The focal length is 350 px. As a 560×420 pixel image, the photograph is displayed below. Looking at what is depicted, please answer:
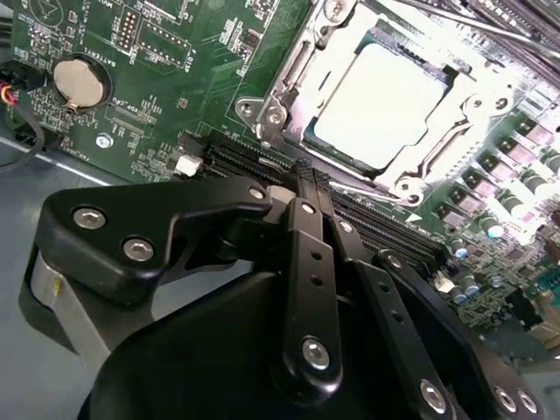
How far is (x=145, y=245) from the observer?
0.242 feet

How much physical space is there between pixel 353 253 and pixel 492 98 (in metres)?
0.10

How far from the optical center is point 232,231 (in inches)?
4.14

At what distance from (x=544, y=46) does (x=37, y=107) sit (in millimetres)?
213

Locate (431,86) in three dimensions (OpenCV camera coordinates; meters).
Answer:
(0.061, -0.048, 0.137)

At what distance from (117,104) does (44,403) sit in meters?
0.26

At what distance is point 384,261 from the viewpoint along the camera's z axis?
115 millimetres

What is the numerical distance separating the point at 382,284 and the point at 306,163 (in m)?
0.08

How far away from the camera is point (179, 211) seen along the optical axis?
8.8 centimetres

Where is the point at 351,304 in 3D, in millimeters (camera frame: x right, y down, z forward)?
(19, 25, 91)

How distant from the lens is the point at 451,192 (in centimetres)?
17.2

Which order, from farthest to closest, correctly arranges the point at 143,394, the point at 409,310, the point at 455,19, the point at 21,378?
the point at 21,378
the point at 455,19
the point at 409,310
the point at 143,394

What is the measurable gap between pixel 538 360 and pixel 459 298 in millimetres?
50

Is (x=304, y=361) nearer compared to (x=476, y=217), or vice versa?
(x=304, y=361)

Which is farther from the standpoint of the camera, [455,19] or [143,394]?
[455,19]

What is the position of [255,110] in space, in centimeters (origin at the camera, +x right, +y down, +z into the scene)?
(-1.0, -4.3, 15.1)

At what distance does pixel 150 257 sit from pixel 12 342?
271mm

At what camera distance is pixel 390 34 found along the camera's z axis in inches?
5.11

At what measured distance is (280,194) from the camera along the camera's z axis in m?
0.13

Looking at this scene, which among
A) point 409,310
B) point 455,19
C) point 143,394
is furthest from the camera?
point 455,19

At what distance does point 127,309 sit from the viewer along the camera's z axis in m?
0.07

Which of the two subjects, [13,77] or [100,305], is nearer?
[100,305]

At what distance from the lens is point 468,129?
0.492 ft
